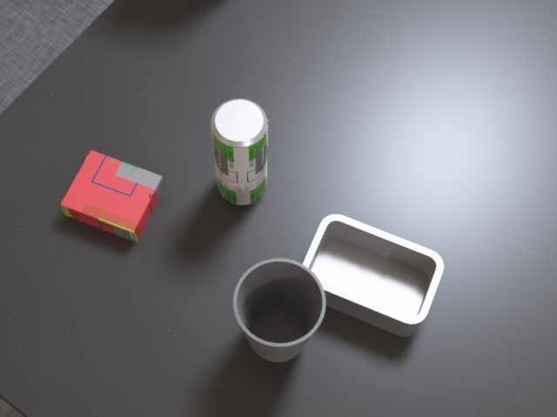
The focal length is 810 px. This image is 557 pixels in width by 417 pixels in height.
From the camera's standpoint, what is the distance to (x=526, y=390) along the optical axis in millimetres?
784

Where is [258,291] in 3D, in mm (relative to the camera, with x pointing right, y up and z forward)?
(-19, -79, 763)

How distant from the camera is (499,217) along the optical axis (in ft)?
2.828

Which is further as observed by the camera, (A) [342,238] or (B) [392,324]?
(A) [342,238]

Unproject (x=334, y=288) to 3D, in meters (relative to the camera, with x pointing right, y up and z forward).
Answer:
(0.054, -0.078, 0.779)

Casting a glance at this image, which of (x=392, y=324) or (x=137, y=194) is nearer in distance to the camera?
(x=392, y=324)

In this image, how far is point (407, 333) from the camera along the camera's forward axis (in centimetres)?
79.4

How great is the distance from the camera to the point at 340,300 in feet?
2.574

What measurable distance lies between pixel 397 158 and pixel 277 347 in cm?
29.2

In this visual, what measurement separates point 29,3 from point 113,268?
132.4 centimetres

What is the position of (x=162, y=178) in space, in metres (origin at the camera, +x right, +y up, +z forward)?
(-0.122, 0.032, 0.847)

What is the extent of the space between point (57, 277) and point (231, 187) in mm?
201

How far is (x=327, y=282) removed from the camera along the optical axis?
824mm

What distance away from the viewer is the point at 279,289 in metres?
0.774

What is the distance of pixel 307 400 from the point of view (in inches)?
30.54

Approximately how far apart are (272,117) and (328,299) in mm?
230

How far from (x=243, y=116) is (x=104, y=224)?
0.195 metres

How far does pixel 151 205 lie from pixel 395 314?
0.277m

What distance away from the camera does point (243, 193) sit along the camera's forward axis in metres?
0.832

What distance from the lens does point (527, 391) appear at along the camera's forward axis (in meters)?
0.784

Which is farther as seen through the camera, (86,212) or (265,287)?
(86,212)
